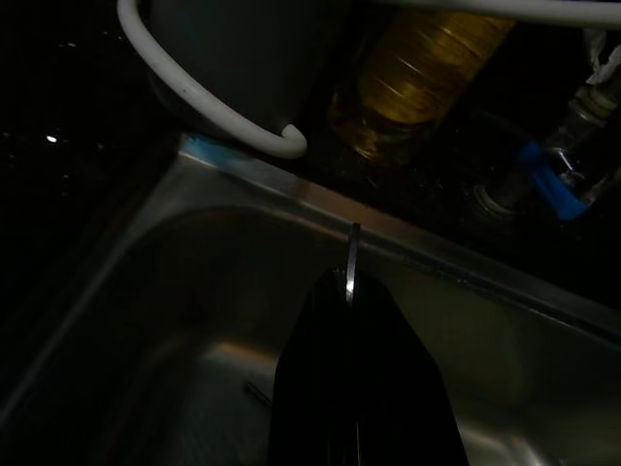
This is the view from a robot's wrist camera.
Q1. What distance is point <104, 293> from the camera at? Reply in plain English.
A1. Relative to the camera, point <104, 293> sits at a depth of 20.6 cm.

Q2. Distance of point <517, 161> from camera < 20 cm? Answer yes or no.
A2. no

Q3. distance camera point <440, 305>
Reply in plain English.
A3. Point <440, 305> appears at a camera distance of 32.1 cm.

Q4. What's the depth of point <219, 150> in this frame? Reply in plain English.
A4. The camera is separated from point <219, 150> by 26.2 cm.

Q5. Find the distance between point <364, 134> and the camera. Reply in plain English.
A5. The depth of point <364, 134> is 30.8 cm.

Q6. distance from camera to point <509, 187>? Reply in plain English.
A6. The distance from the camera to point <509, 187> is 30.8 cm.

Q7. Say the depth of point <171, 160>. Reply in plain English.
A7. The photo places point <171, 160> at a depth of 24.8 cm.

